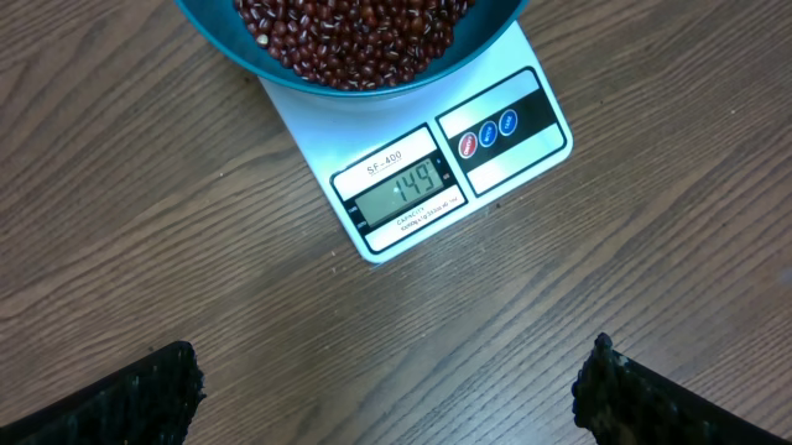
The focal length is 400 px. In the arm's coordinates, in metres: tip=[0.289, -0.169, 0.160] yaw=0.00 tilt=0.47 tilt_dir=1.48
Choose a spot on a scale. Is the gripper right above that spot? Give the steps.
Scale: at (416, 155)
Where the gripper would land: (384, 277)
Offset right in the picture ≈ 0.018 m
Offset up in the picture ≈ 0.076 m
Picture right, in the arm's axes = (cos(yaw), sin(yaw)) = (cos(0.00), sin(0.00)) = (1.000, 0.000)
Picture up, in the arm's axes = (-sin(yaw), cos(yaw)) = (0.000, 1.000)
Move = offset right × picture right + offset up × picture up = 0.018 × (1.000, 0.000) + 0.076 × (0.000, 1.000) = (0.018, 0.076) m
Goal = tip + move = (0.289, -0.169) + (0.018, 0.076) = (0.307, -0.093) m
Distance to move = √(0.018² + 0.076²) = 0.078 m
Lined up (within 0.02 m)? 0.078 ≥ 0.02, so no
